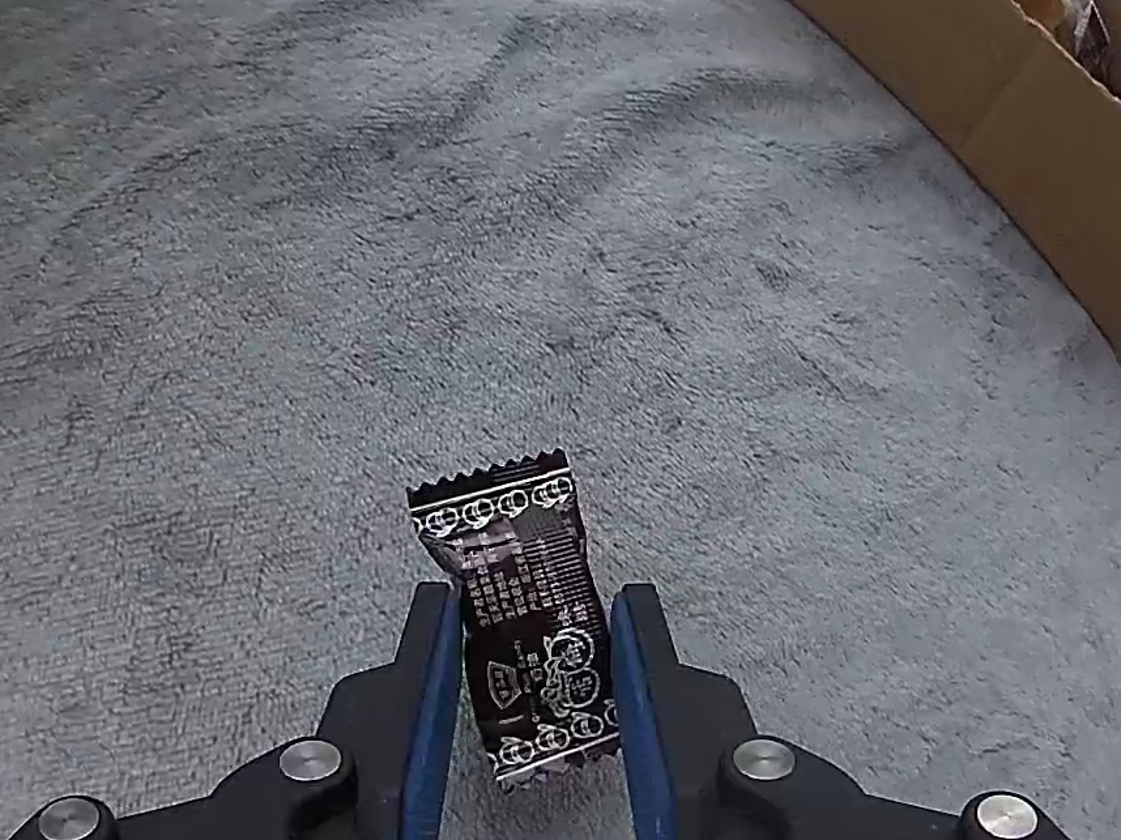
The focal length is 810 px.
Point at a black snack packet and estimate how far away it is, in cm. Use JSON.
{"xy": [503, 532], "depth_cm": 12.3}
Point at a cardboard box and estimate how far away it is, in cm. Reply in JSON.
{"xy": [1099, 195], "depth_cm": 19.8}
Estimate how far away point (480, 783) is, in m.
0.126
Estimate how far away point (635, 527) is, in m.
0.154
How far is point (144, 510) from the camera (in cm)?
13.4
